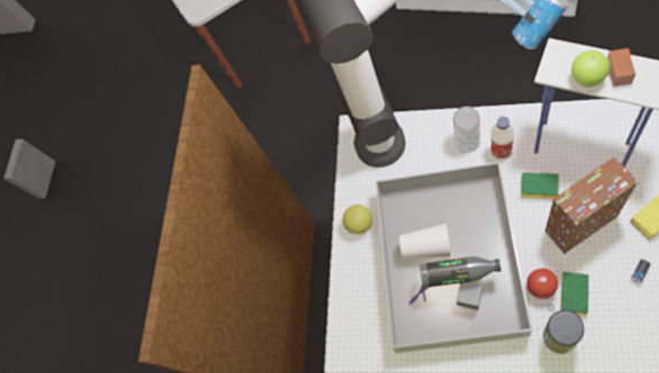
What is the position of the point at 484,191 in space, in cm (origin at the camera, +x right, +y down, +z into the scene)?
(38.0, 1.1, 141.3)

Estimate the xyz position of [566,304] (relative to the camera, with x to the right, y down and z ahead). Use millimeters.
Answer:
(519, 258, 1236)

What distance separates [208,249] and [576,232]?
2.805ft

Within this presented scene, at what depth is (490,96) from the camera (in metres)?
2.436

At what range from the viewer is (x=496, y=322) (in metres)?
1.278

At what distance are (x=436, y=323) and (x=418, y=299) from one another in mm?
69

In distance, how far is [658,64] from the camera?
1102mm

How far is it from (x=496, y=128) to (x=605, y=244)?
1.197 feet

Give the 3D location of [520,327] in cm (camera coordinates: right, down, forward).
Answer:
(42.3, 31.2, 126.2)

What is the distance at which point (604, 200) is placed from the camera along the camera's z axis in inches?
44.79

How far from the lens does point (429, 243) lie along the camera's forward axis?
4.329ft

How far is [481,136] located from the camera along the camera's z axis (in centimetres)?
147.8

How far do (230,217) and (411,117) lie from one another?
0.549 metres

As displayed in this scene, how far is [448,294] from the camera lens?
1331 mm

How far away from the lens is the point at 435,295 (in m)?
1.337

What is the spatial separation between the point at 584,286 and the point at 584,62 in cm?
49.1

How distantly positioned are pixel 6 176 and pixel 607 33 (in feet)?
8.542

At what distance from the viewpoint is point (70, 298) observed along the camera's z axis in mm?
2513
